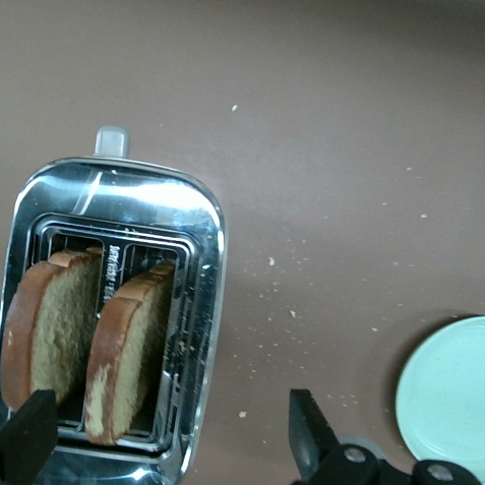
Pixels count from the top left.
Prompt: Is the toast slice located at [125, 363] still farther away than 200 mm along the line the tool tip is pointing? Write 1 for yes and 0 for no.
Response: 0

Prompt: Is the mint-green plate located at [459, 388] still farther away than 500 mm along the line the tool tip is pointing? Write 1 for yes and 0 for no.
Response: 0

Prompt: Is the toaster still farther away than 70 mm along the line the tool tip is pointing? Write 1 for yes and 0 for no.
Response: 1

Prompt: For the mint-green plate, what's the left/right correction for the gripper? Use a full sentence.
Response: Seen from the wrist camera, the mint-green plate is offset from the fingertips by 316 mm to the right.

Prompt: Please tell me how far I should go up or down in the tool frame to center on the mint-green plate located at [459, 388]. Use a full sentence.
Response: The gripper's vertical error to the mint-green plate located at [459, 388], expressed in its own frame, is 129 mm down.

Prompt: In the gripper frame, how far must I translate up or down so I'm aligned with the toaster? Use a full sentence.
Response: The vertical component of the toaster's offset from the gripper axis, in the wrist image, is 76 mm up.

